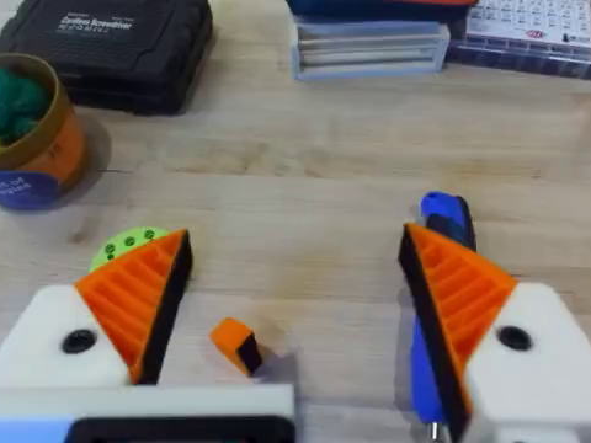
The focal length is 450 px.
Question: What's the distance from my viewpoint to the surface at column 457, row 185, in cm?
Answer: around 47.0 cm

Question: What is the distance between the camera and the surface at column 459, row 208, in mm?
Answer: around 415 mm

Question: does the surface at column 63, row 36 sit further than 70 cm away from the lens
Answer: no

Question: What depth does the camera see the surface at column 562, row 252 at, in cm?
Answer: around 43.0 cm

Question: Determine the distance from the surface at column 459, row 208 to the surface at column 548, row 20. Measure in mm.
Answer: around 303 mm

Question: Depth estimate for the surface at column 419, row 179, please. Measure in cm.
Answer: around 47.6 cm

